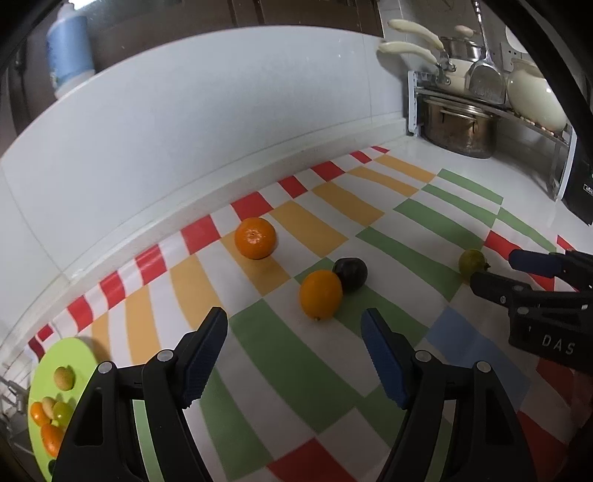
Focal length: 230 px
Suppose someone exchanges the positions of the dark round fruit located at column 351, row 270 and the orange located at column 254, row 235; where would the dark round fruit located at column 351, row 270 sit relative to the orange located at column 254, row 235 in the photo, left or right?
Left
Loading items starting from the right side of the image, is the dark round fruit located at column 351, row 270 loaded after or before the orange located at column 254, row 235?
Before
